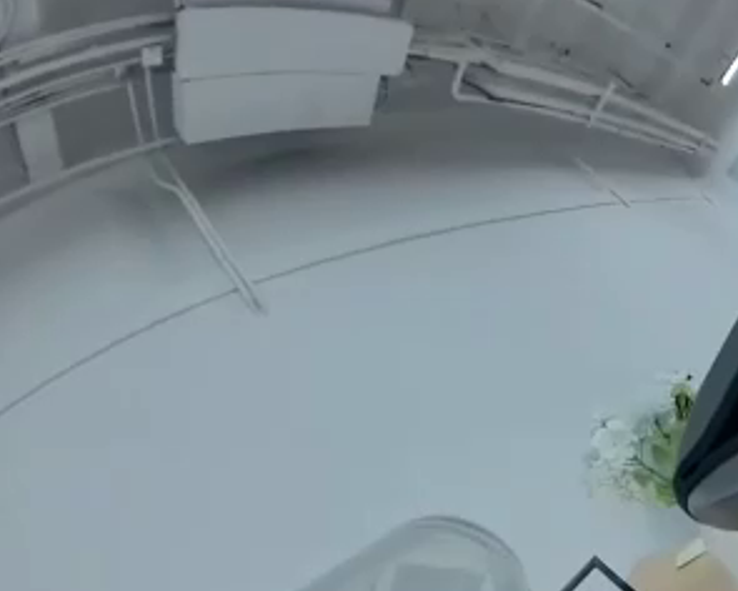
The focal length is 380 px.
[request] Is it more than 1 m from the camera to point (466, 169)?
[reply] yes
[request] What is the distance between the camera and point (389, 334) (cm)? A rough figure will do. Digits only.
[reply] 112
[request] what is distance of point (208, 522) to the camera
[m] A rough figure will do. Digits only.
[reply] 0.71
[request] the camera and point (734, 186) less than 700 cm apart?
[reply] yes
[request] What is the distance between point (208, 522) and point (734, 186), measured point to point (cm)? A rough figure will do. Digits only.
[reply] 587
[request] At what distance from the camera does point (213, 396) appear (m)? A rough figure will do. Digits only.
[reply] 0.93
